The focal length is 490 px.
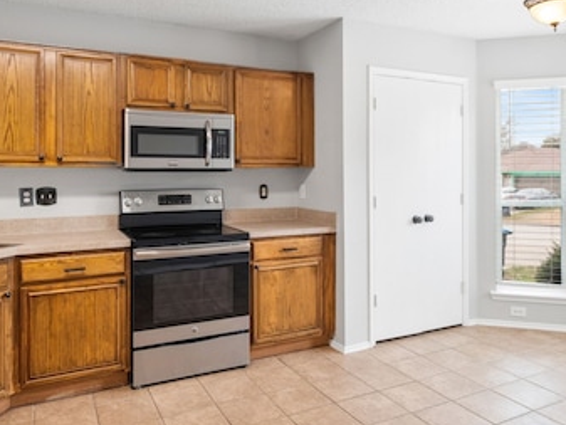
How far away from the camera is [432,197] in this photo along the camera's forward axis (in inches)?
160

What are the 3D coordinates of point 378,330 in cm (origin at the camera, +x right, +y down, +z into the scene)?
(76, 91, 393)

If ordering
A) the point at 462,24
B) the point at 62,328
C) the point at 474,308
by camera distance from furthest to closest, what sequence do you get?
the point at 474,308 > the point at 462,24 > the point at 62,328

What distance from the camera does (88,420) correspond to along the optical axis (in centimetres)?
284

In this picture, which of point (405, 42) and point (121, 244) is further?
point (405, 42)

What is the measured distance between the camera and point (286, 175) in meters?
4.31

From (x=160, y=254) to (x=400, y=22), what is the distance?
8.14 feet

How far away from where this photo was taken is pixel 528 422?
2706 mm

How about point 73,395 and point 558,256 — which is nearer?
point 73,395

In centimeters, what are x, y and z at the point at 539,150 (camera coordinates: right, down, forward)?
(222, -55, 415)

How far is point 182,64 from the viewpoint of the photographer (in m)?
3.54

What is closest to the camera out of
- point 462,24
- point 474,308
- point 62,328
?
point 62,328

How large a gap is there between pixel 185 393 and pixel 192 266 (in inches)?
30.6

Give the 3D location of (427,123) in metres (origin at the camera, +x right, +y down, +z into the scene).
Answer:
(1.20, -0.75, 4.00)

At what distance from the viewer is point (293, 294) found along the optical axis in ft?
12.2

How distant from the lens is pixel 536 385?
124 inches

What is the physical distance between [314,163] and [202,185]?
0.93 metres

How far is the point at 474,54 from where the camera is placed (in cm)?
419

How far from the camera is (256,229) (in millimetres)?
3763

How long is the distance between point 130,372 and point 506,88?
3.68 metres

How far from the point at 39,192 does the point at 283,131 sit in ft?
6.01

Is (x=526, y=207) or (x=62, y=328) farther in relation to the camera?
(x=526, y=207)

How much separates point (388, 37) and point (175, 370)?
2895mm
